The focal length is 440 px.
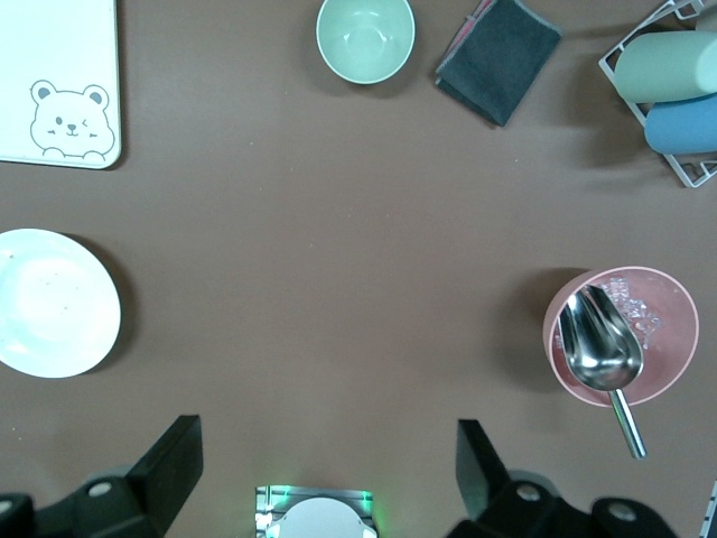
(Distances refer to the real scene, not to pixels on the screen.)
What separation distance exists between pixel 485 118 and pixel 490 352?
346 millimetres

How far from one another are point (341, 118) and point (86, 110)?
0.350 m

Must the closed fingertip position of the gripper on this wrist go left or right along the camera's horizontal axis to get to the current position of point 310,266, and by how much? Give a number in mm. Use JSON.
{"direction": "left", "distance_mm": 64}

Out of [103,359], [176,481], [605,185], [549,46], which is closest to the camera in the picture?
[176,481]

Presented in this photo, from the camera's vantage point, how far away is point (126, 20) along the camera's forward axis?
569 mm

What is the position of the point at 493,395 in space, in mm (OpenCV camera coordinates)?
(210, 197, 686)

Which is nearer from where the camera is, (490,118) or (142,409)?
(490,118)

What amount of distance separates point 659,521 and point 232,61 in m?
0.638

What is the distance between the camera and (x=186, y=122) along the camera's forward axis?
1.961 feet

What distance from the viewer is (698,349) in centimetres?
66.9

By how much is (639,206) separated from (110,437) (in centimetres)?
89.6

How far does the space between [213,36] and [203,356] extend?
461 millimetres

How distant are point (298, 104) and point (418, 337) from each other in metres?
0.380

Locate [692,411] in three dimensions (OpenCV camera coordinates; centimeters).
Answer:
(53.4, 22.7, 69.2)

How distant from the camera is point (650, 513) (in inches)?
3.79

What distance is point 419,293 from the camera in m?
0.651

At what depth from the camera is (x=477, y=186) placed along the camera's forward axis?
0.617 m

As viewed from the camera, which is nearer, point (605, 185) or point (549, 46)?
point (549, 46)

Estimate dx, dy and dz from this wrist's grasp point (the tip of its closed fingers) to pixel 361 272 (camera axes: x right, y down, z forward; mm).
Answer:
(11, -57, 480)

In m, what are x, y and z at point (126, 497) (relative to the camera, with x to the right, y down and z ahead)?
(-0.057, 0.055, 0.105)

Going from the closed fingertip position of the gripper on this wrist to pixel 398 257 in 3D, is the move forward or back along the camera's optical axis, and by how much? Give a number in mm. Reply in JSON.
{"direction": "forward", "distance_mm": 475}

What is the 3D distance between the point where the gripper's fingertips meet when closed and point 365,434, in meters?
0.576

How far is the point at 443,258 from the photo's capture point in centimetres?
63.9

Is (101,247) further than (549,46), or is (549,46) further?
(101,247)

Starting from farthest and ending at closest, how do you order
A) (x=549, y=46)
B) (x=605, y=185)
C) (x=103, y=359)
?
(x=103, y=359), (x=605, y=185), (x=549, y=46)

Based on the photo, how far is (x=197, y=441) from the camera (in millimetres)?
148

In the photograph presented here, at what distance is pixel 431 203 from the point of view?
0.622 metres
